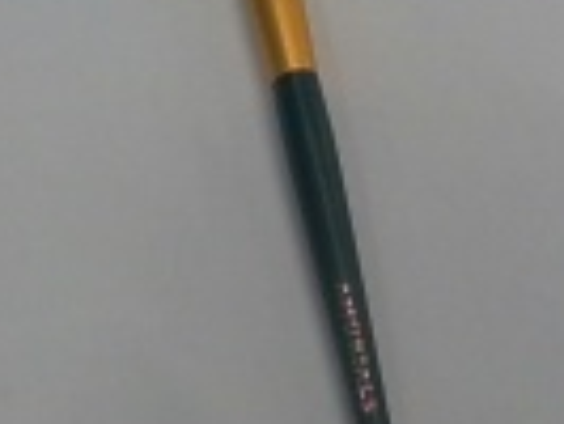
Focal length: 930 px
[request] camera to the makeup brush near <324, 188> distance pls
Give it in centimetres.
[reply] roughly 22.5 centimetres
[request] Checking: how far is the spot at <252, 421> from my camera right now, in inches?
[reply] roughly 8.2 inches
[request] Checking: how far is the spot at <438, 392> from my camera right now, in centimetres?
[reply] roughly 21.4 centimetres
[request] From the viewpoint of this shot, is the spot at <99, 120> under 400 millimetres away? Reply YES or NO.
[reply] YES
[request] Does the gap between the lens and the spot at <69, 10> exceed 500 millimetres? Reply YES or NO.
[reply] NO
